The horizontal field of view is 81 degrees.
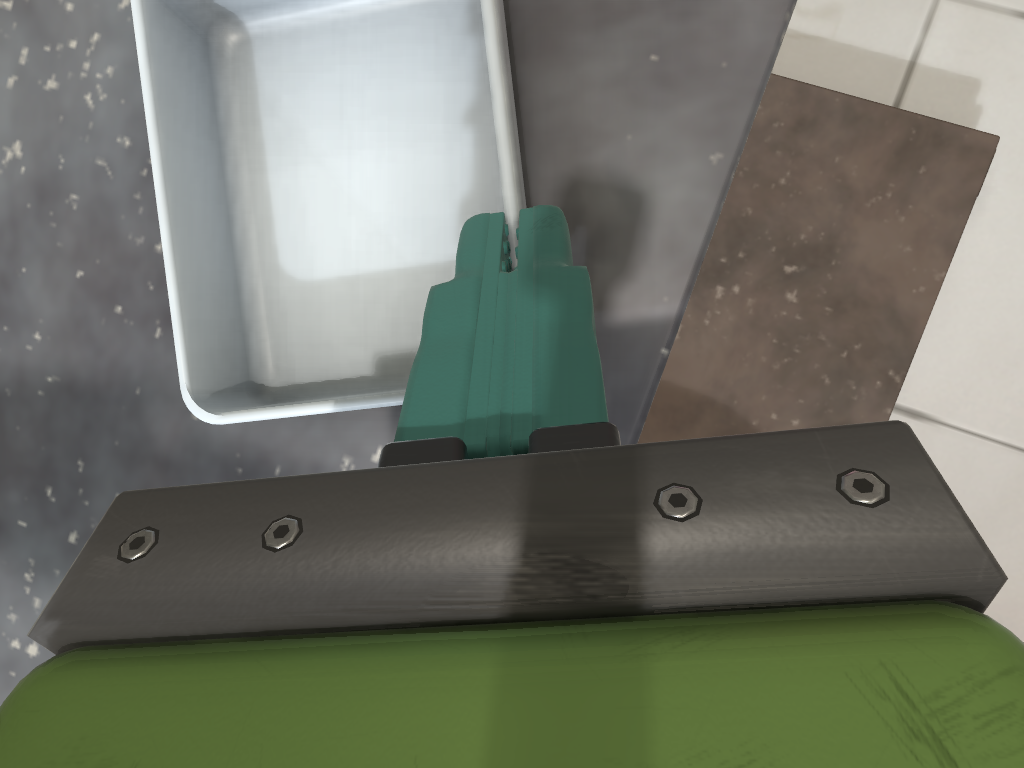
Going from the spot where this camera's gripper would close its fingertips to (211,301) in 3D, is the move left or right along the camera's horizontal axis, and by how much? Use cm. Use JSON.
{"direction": "left", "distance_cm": 8.4}

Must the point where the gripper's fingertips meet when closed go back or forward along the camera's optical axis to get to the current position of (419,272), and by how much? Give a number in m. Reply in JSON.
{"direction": "forward", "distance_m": 0.024}

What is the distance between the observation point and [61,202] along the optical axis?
0.200m

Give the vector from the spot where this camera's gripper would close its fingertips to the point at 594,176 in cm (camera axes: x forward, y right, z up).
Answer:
(2.7, 2.2, 3.0)

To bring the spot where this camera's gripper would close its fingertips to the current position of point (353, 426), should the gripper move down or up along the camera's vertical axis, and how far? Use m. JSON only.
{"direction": "down", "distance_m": 0.044}

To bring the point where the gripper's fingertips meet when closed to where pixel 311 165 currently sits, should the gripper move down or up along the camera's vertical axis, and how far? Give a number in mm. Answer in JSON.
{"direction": "up", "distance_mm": 34}

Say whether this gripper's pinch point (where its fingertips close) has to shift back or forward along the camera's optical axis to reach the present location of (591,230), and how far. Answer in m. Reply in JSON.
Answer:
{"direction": "forward", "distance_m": 0.028}

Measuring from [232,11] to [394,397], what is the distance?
12.6 cm

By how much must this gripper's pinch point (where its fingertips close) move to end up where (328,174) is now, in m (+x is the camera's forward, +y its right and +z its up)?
(0.027, -0.056, 0.031)

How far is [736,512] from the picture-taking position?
0.059 metres

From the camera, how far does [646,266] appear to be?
0.578ft

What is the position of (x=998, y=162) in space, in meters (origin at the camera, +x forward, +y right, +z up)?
(0.595, 0.482, 0.219)

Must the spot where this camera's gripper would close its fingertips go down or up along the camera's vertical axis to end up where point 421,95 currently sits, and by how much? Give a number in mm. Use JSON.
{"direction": "up", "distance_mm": 52}

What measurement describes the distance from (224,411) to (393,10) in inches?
4.82

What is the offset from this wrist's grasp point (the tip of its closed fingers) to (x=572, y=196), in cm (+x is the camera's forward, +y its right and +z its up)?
(2.8, 1.6, 2.5)

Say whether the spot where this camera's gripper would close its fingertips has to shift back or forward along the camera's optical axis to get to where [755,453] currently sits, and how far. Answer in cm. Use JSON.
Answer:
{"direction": "back", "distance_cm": 8.6}

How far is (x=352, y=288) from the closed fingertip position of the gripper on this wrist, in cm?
5.6

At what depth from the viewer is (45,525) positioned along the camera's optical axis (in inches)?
8.10

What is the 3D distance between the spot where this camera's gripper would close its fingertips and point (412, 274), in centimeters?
4.0

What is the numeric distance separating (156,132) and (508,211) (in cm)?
9.1
